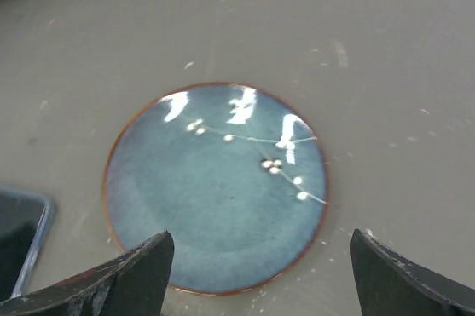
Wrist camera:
the plate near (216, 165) L/R of the fingertips: left
TCP approach offset of the phone near (25, 211): 10.6 cm
lateral correction for the phone near (25, 211): left by 22.5 cm
TCP to the plate along tool axis: 15.9 cm
